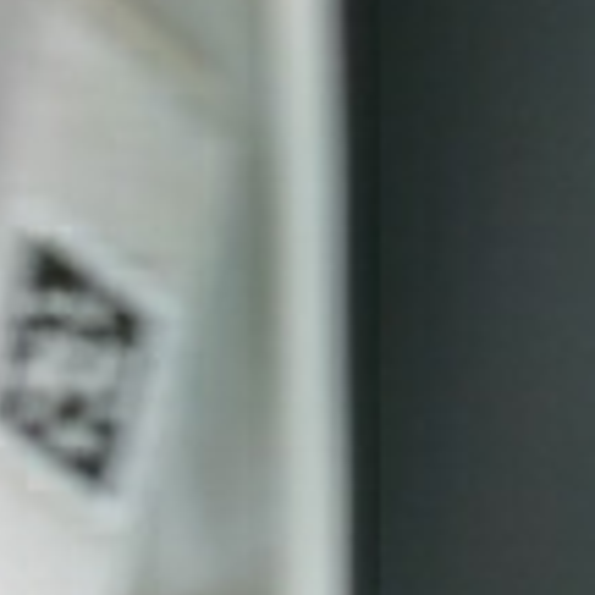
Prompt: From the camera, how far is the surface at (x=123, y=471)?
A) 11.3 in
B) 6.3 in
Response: B)

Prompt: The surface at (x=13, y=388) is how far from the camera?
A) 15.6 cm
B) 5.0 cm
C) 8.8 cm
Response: A)

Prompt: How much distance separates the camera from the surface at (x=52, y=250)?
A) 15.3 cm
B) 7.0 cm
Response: A)

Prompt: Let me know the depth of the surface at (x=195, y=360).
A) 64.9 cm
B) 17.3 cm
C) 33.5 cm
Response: B)

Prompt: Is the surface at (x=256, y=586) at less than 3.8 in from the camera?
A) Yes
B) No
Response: B)

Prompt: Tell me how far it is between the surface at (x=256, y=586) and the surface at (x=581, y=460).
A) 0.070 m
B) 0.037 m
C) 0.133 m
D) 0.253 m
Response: A)

